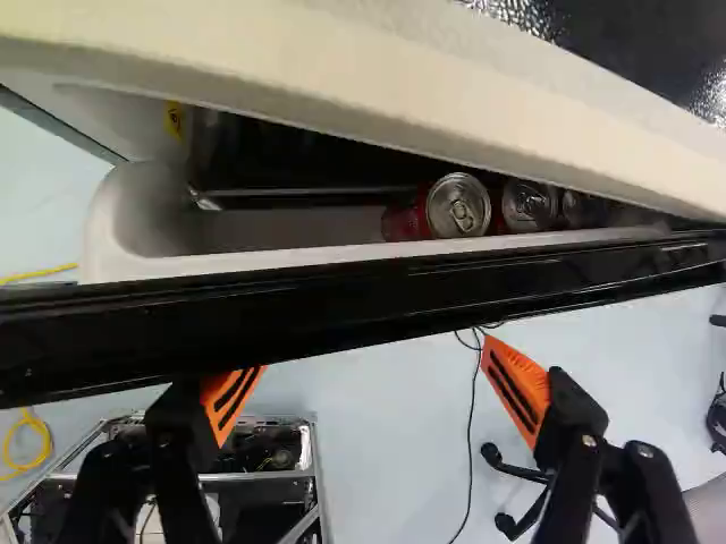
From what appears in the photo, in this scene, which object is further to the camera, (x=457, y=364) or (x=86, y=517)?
(x=457, y=364)

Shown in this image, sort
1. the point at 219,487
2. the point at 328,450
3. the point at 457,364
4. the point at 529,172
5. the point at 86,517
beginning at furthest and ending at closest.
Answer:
1. the point at 457,364
2. the point at 328,450
3. the point at 219,487
4. the point at 529,172
5. the point at 86,517

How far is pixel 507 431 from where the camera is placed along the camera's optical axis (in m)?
1.18

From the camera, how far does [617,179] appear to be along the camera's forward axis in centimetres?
13.9

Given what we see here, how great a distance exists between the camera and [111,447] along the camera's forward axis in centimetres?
10.3

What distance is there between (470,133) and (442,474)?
1317 mm

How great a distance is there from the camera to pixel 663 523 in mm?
75

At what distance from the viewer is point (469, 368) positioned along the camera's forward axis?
1.09 metres

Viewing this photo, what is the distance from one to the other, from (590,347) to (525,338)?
393 millimetres

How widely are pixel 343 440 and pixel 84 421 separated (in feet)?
2.46

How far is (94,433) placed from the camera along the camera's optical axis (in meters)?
0.62

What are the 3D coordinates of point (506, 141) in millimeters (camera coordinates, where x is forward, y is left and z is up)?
(117, -57, 62)

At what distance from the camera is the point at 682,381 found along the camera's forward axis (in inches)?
58.26

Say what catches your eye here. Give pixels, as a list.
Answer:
- drink cans (457, 206)

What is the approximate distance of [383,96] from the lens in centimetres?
10.1

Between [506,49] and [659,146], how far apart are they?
107mm

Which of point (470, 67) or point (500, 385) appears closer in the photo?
point (470, 67)

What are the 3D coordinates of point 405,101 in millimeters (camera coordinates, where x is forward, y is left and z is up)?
(103, -12, 70)
